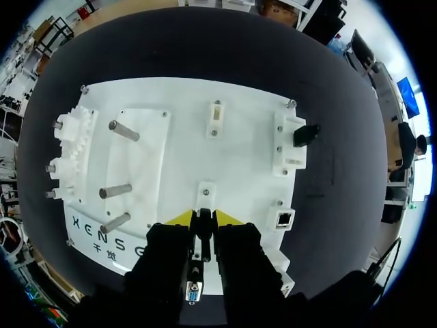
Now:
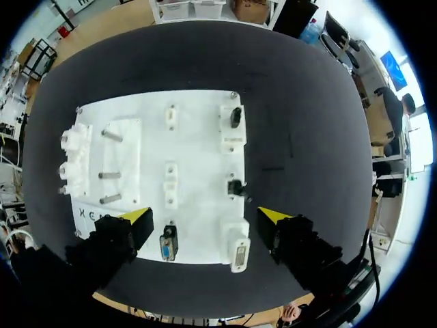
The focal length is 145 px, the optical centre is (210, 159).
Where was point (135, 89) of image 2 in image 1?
[163, 72]
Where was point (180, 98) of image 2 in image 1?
[229, 93]
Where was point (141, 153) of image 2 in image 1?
[164, 161]
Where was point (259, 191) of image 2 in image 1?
[299, 221]
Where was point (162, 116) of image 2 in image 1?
[202, 113]
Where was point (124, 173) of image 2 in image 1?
[137, 186]
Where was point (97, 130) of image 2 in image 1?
[105, 119]
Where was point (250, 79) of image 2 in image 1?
[302, 89]
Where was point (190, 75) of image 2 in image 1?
[238, 68]
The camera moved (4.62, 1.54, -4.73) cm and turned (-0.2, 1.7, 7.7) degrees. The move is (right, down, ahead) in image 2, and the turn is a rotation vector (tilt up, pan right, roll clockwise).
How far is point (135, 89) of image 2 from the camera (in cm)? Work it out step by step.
Same point in image 1: (163, 72)
Lens distortion: too large to triangulate
Depth ≈ 19.4 cm
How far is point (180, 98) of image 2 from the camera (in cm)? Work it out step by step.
Same point in image 1: (229, 93)
Lens distortion: too large to triangulate
Depth ≈ 18.9 cm
